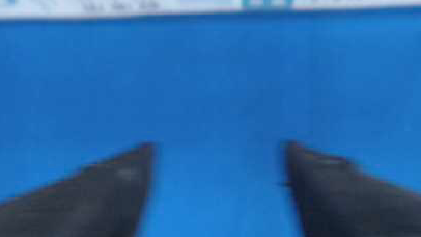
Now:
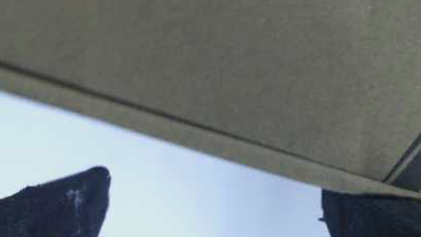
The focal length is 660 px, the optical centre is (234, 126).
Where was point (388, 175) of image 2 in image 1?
moved
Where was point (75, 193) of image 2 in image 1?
on the gripper
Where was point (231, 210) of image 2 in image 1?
out of view
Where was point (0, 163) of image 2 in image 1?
out of view
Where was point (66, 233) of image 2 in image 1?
on the gripper
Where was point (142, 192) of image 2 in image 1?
out of view
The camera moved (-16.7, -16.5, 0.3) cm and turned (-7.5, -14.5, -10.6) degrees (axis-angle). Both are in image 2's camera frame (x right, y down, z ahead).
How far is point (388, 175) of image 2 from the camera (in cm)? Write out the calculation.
Same point in image 1: it moved, so can't triangulate
Depth ≈ 12.5 cm
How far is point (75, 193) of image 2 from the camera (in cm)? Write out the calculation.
Same point in image 1: it moves with the camera, so can't triangulate
Depth ≈ 13.5 cm
